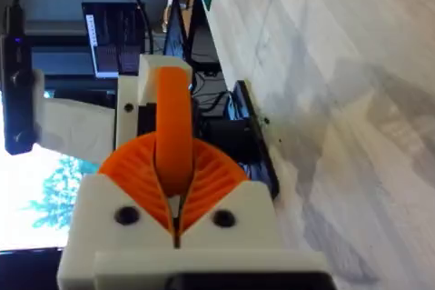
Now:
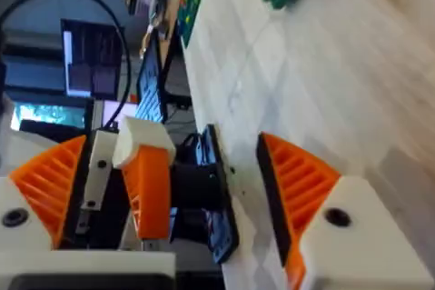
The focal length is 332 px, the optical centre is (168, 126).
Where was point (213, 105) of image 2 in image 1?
[242, 61]
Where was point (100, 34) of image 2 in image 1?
[121, 13]
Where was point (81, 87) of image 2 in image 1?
[109, 69]
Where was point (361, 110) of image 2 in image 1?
[395, 29]
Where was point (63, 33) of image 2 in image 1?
[85, 16]
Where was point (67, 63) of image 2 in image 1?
[93, 45]
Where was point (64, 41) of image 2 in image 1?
[87, 24]
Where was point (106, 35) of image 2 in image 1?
[127, 13]
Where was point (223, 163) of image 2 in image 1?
[257, 115]
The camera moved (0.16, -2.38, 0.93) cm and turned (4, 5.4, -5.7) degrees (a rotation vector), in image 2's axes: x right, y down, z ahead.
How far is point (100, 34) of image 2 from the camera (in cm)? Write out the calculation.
Same point in image 1: (121, 13)
Lens distortion: small
Corrected for the turn = (121, 13) rotated by (-4, -5.4, 5.7) degrees = (100, 31)
Disparity in y = 31 - 34 = -3 px, too small to triangulate
Depth ≈ 208.2 cm
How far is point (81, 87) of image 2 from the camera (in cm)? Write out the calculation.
Same point in image 1: (109, 69)
Lens distortion: small
Corrected for the turn = (109, 69) rotated by (-4, -5.4, 5.7) degrees = (82, 84)
Disparity in y = 84 - 87 = -3 px, too small to triangulate
Depth ≈ 238.6 cm
